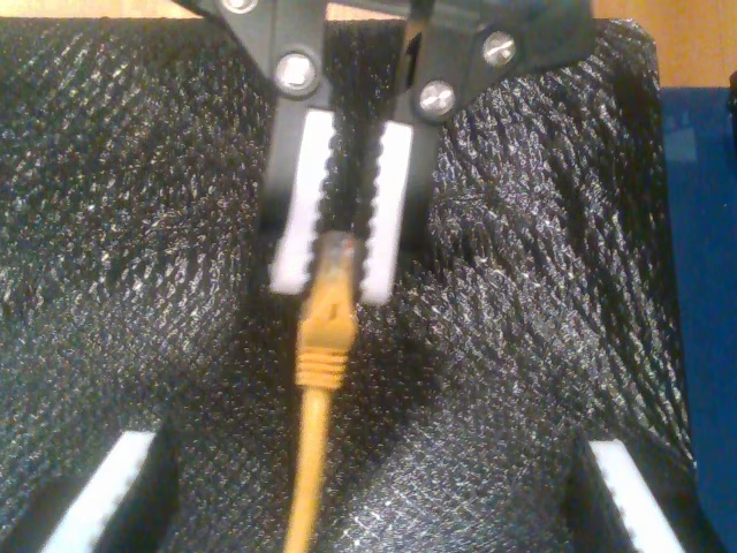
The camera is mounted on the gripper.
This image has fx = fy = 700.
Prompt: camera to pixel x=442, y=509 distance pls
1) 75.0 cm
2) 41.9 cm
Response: 2)

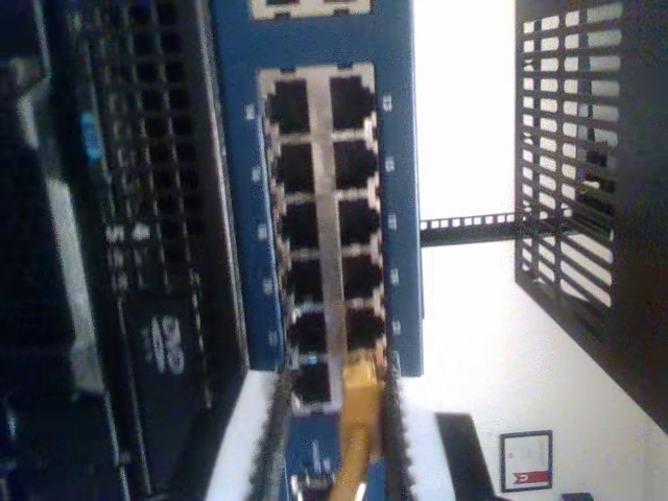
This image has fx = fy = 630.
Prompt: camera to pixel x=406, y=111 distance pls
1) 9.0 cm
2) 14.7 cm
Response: 2)

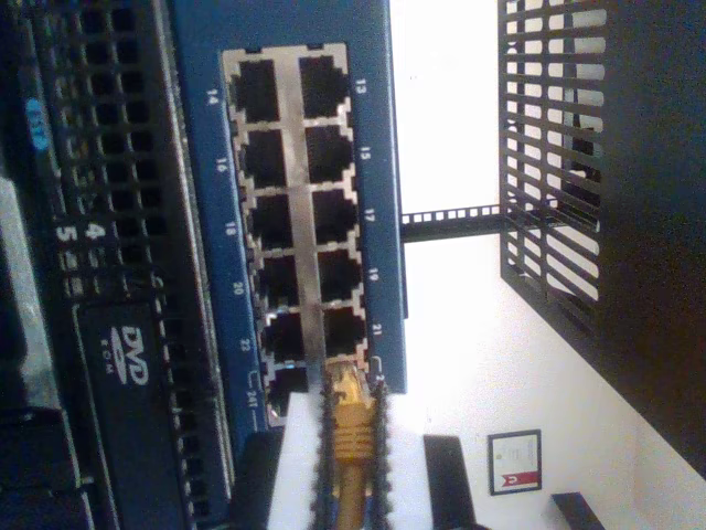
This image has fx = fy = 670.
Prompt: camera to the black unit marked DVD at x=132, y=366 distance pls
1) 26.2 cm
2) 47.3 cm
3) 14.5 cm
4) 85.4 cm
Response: 3)

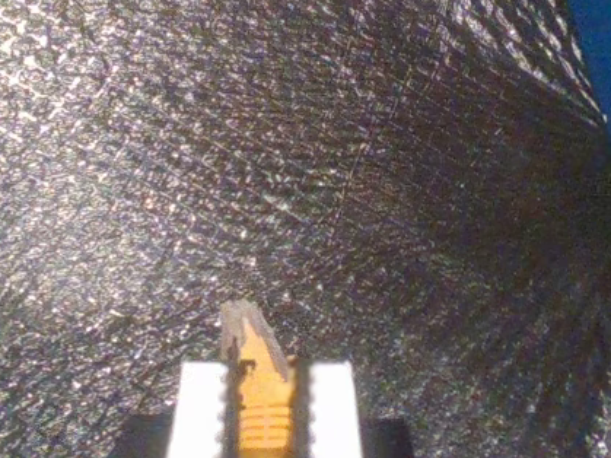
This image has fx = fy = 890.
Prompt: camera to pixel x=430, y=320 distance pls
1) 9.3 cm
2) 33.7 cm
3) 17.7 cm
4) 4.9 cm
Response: 2)

